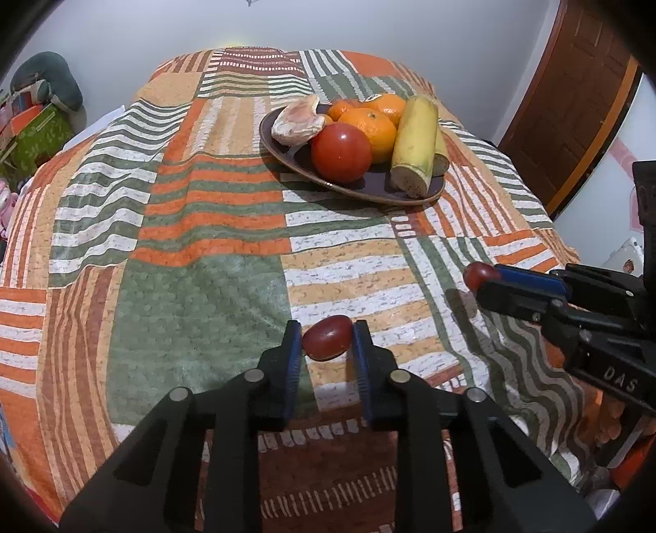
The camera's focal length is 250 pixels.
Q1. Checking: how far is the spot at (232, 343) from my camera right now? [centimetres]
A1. 11.9 centimetres

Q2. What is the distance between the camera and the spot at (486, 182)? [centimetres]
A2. 27.6 centimetres

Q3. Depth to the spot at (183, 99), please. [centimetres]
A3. 27.6 centimetres

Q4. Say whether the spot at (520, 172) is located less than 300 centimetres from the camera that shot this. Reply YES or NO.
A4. YES

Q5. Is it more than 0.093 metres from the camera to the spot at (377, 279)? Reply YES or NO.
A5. YES

